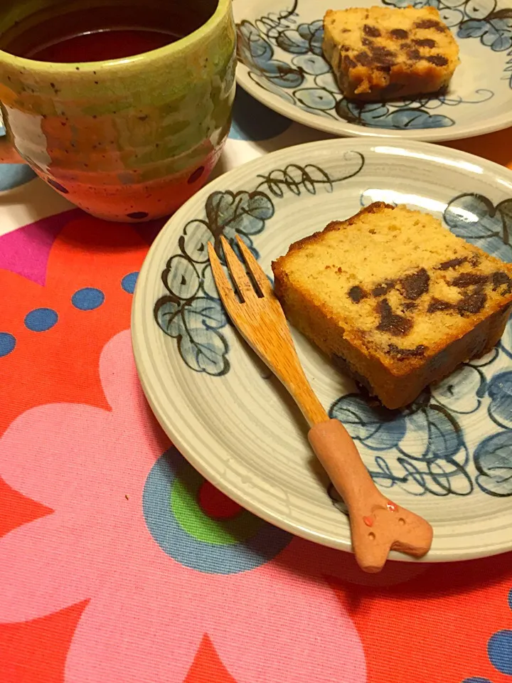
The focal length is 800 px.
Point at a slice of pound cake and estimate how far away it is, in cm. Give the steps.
Position in the image: (390, 51)
Opposite edges: (323, 45), (458, 57)
Size in the image = √((458 − 323)² + (57 − 45)²) = 136 px
Actual size ≈ 7.0 cm
Distance from the camera = focal length × actual size ÷ size in the image = 800 × 7.0 ÷ 136 = 41.2 cm
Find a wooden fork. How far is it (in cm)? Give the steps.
Position in the image: (324, 432)
Opposite edges: (210, 245), (412, 555)
Size in the image = √((412 − 210)² + (555 − 245)²) = 370 px
Actual size ≈ 12.0 cm
Distance from the camera = focal length × actual size ÷ size in the image = 800 × 12.0 ÷ 370 = 25.9 cm
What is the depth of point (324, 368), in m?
0.30
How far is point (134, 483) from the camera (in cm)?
27.8
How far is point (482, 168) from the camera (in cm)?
33.9
